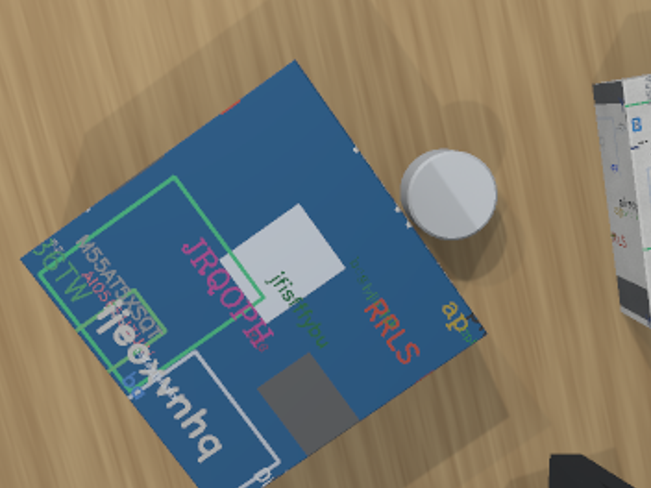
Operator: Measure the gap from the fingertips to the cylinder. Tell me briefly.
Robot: About 8.1 inches from the cylinder.
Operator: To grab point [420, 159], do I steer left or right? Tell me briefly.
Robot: Right, judging by the image.
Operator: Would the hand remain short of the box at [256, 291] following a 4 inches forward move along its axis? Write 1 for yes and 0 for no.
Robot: 1
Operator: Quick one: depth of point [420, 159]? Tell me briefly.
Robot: Depth: 11.5 inches.
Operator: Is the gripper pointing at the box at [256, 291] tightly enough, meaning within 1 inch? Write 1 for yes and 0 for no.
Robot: 1
